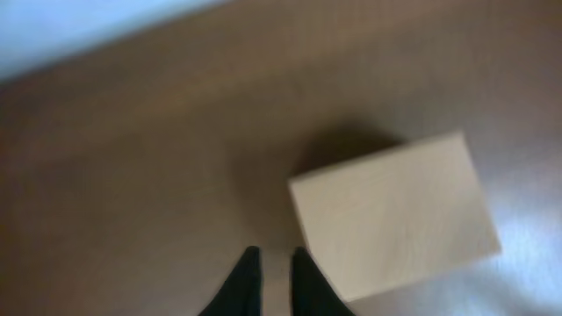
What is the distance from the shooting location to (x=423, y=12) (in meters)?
0.45

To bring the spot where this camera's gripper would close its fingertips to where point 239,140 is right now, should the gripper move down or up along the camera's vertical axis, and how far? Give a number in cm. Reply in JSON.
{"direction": "up", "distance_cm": 6.2}

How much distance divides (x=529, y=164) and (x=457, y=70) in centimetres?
17.6

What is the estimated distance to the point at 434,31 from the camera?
0.45m

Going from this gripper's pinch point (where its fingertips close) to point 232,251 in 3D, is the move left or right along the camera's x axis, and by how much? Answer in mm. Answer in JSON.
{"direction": "left", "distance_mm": 70}

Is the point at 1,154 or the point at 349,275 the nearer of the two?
the point at 349,275

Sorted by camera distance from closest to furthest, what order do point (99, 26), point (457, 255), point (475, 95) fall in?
point (457, 255)
point (99, 26)
point (475, 95)

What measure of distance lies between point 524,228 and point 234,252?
1.379 ft

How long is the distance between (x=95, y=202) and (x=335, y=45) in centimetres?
43.2

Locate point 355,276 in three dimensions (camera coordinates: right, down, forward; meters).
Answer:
(0.079, 0.128, 0.308)

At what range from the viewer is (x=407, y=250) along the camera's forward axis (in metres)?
0.31

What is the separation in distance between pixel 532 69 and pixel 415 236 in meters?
0.35

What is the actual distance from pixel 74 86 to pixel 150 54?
0.13m

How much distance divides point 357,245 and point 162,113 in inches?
13.11

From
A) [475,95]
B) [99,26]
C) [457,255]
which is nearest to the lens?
[457,255]

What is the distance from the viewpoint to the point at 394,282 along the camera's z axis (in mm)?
305

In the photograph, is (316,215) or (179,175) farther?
(179,175)

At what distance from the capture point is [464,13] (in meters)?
0.45

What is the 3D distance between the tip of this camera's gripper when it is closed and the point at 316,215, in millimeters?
227

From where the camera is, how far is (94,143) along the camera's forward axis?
16.83 inches

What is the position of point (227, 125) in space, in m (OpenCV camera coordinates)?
(-0.082, -0.049, 0.429)

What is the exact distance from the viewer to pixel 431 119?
0.43 metres

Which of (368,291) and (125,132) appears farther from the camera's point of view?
(125,132)

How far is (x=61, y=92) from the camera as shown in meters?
0.44

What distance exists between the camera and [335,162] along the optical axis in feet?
1.38

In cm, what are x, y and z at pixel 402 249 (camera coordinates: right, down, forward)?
(13.1, 9.9, 30.7)

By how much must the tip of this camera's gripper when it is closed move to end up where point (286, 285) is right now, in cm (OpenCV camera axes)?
(0.7, 14.6, 30.6)
